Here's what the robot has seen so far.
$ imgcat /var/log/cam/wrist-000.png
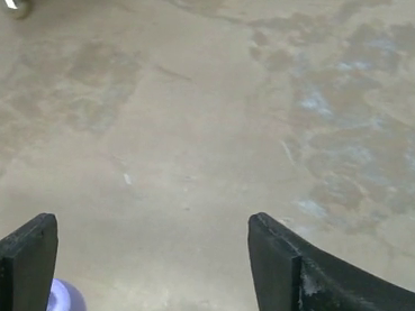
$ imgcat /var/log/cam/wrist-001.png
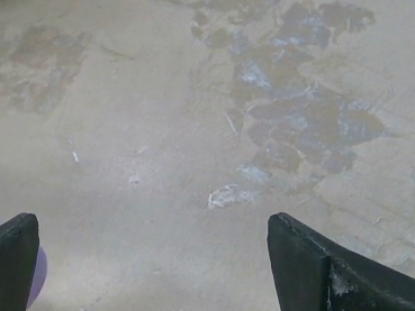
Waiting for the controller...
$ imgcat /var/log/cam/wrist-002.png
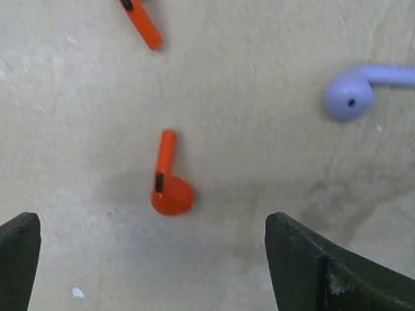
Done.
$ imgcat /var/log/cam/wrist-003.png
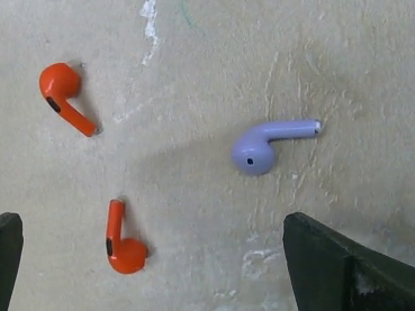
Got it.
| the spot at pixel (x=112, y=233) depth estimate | 18.4 cm |
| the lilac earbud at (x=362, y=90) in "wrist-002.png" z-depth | 15.3 cm |
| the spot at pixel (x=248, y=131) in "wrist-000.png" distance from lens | 30.8 cm |
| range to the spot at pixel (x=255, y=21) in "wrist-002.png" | 16.0 cm |
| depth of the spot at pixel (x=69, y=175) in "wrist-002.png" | 17.7 cm |
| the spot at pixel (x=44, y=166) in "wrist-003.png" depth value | 19.8 cm |
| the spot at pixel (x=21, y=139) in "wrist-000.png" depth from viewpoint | 36.4 cm |
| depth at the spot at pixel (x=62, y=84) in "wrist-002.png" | 16.8 cm |
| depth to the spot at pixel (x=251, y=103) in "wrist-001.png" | 30.7 cm |
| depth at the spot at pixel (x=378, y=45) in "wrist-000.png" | 30.8 cm |
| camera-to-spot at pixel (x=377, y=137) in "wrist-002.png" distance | 16.7 cm |
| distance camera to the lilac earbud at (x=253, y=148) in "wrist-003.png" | 16.3 cm |
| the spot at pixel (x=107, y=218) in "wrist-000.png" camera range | 31.0 cm |
